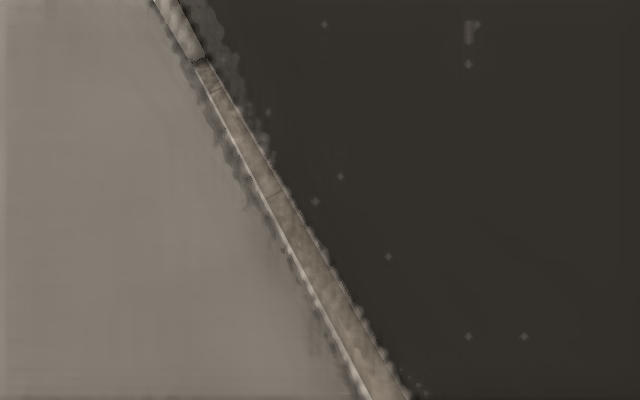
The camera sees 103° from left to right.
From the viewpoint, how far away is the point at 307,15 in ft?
0.293

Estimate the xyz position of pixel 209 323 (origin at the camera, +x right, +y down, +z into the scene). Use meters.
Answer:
(-0.037, 0.041, 0.085)

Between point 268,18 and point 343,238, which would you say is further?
point 343,238

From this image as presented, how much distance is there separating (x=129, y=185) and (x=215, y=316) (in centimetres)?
5.4

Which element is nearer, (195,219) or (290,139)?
(195,219)

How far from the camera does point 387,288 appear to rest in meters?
0.197

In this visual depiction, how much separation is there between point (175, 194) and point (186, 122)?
0.160 meters

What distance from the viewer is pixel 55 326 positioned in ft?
0.131

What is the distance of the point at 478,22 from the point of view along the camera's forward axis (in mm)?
40

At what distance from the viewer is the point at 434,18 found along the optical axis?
46 millimetres

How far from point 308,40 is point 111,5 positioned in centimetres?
21.7

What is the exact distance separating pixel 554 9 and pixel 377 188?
0.272 ft

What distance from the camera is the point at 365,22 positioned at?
2.51 inches

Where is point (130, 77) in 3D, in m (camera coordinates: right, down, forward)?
(-0.111, -0.072, 0.149)

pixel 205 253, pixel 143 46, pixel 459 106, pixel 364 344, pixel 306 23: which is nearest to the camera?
pixel 459 106

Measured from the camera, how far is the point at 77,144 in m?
0.069

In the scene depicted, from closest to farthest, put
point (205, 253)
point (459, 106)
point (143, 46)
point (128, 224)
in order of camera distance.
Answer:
point (459, 106) → point (128, 224) → point (205, 253) → point (143, 46)

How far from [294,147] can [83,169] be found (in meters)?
0.198

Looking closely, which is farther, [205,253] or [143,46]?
[143,46]

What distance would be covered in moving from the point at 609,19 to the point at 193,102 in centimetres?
45.8

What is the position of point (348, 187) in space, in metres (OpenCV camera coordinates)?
(0.017, -0.007, 0.153)

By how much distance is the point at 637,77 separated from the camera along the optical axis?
2.8 centimetres

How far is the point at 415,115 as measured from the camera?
0.064 meters
